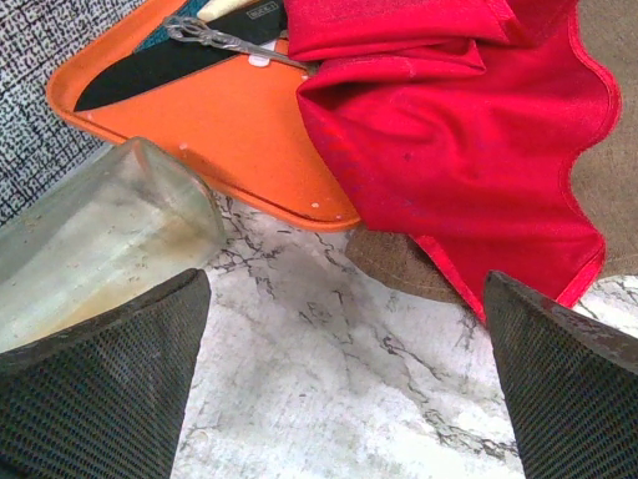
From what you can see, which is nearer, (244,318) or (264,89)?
(244,318)

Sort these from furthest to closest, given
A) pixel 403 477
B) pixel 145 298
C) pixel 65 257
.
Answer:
pixel 65 257
pixel 403 477
pixel 145 298

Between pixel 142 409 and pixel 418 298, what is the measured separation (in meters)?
0.152

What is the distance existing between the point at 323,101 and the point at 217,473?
6.31 inches

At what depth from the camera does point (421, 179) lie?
0.214 m

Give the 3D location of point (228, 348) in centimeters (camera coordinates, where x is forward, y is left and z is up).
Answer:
(22.3, 4.0, -4.9)

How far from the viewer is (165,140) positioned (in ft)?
0.942

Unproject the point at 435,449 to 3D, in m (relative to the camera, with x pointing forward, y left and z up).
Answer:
(0.199, -0.048, -0.086)

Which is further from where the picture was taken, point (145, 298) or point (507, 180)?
point (507, 180)

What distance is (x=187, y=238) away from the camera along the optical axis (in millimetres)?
246

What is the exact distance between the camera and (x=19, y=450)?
0.070 metres

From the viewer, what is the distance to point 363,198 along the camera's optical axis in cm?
20.0

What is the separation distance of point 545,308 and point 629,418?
3.8 centimetres

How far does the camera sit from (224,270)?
9.61 inches

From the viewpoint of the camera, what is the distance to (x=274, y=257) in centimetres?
24.7

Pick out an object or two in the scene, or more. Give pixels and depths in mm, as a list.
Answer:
- orange tray [198, 131]: 289 mm
- red cloth [449, 106]: 228 mm

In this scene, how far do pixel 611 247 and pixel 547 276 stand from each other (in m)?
0.047

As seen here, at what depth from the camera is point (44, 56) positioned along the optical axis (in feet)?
0.958
